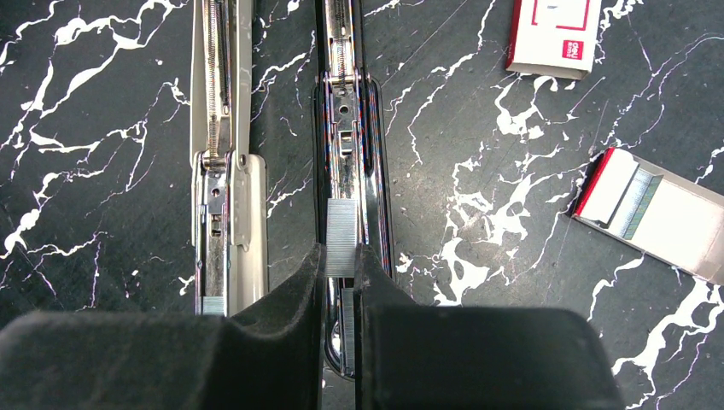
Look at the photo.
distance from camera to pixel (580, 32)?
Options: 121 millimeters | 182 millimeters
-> 182 millimeters
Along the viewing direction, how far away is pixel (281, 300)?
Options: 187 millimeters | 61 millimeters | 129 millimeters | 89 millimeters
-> 89 millimeters
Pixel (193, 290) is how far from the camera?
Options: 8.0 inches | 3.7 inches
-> 8.0 inches
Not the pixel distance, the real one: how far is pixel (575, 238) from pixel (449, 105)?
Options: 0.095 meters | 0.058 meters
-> 0.095 meters
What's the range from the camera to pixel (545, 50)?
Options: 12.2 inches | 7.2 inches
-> 7.2 inches
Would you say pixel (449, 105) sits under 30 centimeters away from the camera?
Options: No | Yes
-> Yes
